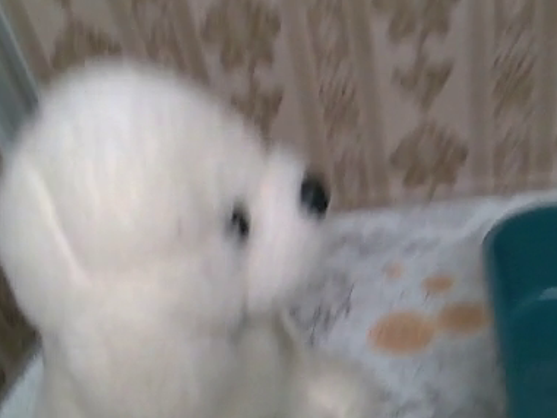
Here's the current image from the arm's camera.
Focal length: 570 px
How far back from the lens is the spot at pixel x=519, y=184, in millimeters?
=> 513 mm.
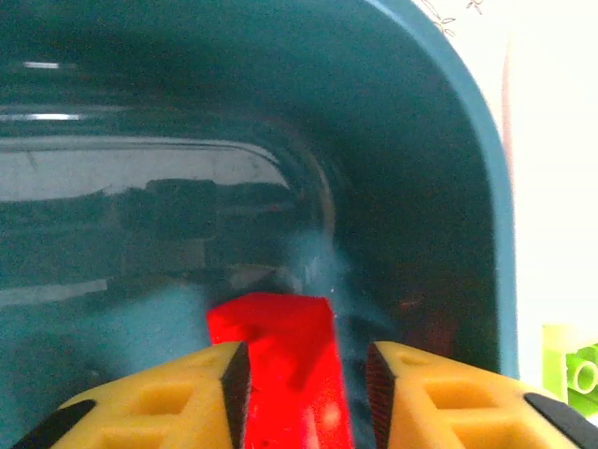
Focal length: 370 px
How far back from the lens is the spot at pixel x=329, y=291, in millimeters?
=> 129 mm.
